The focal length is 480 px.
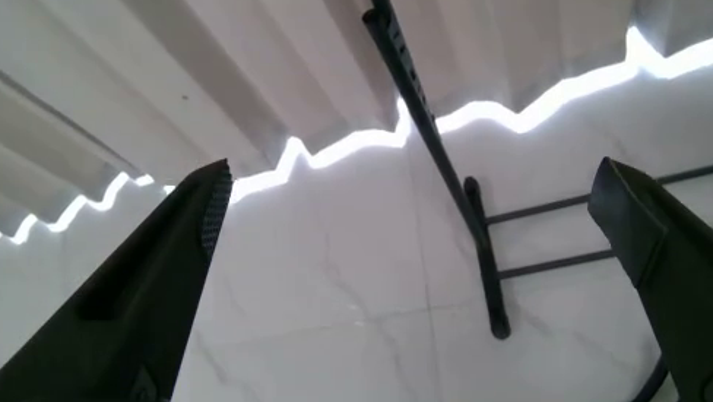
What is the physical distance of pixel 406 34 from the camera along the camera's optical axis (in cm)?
103.7

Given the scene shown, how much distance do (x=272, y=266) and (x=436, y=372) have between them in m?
0.513

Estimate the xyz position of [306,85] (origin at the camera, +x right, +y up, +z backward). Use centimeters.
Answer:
(-11.9, 27.6, -113.9)

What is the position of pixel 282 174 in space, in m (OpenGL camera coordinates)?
(-0.212, 0.076, -1.387)

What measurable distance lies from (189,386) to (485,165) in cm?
92.1

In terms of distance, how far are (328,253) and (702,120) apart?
3.075ft

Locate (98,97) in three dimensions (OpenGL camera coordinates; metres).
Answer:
(-0.598, 0.242, -1.114)

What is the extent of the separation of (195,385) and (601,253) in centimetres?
100.3

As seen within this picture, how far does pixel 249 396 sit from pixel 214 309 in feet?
0.859

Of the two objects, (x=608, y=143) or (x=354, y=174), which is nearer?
(x=608, y=143)

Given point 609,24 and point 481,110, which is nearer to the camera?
point 609,24

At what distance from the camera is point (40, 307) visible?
4.970 feet

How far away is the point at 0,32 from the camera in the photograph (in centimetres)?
96.0

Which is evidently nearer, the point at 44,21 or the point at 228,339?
the point at 44,21

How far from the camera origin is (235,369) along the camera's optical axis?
118.3cm

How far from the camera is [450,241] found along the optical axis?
3.719 ft

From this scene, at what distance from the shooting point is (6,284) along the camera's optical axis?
1.626m

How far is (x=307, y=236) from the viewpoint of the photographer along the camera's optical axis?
1289 mm

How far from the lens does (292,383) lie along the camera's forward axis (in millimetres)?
1114

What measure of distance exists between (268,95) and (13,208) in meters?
1.068

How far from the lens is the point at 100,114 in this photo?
1.165 metres
